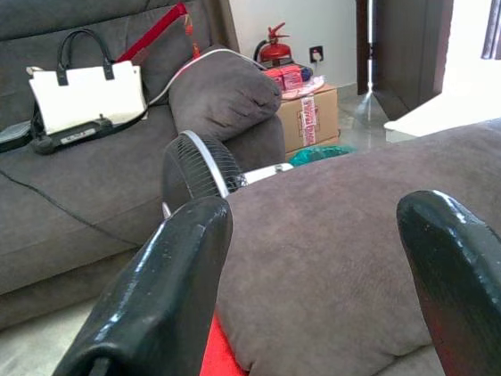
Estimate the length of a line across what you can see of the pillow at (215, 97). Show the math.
True size ≈ 25.4 cm
Opposite edges: (174, 120), (261, 74)
Size in the image = sqrt((261 - 174)^2 + (120 - 74)^2) = 98 px
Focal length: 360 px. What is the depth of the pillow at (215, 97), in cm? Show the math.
Depth = focal length * true size / size in the image = 360 * 25.4 / 98 = 93.3 cm
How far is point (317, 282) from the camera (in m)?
0.37
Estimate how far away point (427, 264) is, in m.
0.09
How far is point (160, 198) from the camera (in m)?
0.89
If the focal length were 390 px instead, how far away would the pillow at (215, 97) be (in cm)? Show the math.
Depth = focal length * true size / size in the image = 390 * 25.4 / 98 = 101.1 cm
